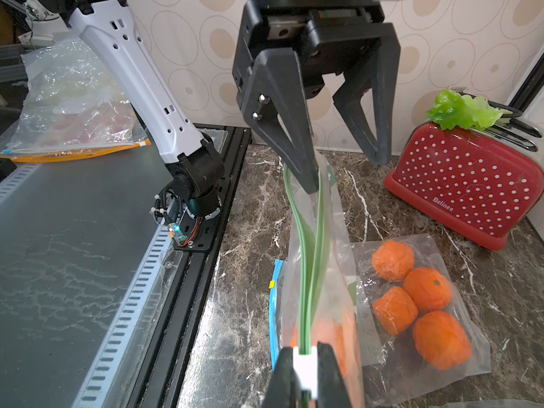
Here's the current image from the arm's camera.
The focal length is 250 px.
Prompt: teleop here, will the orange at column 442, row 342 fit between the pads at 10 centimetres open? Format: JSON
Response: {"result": true}

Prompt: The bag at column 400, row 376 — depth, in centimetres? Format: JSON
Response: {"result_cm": 37.2}

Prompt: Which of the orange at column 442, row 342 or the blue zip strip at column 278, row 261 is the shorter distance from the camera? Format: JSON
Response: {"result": "orange"}

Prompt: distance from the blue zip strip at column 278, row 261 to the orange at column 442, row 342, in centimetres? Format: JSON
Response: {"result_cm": 28.8}

